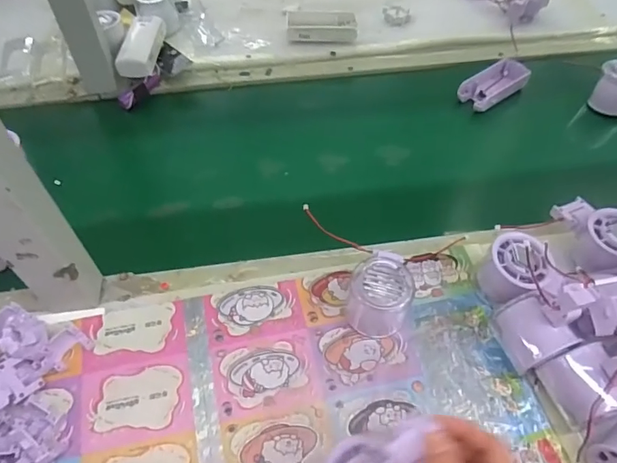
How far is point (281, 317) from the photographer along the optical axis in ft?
1.484

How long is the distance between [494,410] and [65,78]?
0.660 m

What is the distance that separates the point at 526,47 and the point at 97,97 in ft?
2.077

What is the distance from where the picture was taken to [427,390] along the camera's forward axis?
1.377 ft

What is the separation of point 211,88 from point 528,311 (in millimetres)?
501

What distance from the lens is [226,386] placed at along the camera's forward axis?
1.359 feet

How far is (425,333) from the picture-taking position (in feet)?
1.470

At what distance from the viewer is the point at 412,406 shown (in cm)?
41.1

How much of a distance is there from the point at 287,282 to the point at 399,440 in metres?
0.188

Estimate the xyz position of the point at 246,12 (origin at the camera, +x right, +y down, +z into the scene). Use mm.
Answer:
(-99, -350, 761)

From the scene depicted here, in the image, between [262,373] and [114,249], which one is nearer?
[262,373]

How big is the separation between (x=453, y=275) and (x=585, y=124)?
384 mm

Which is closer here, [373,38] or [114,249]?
[114,249]

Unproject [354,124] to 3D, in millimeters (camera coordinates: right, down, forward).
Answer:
(60, -141, 627)

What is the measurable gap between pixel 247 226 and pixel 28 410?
0.271 meters

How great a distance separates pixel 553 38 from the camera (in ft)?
2.437

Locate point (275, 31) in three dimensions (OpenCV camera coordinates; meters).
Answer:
(-0.051, -0.304, 0.723)

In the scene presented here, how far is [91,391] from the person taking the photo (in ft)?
1.332

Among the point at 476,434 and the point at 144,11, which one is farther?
the point at 144,11

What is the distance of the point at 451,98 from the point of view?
67.2 centimetres

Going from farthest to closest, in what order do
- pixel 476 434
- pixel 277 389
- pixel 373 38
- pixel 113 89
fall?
pixel 373 38
pixel 113 89
pixel 277 389
pixel 476 434

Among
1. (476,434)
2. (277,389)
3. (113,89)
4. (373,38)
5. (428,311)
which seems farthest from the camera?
(373,38)

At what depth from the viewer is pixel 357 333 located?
448mm
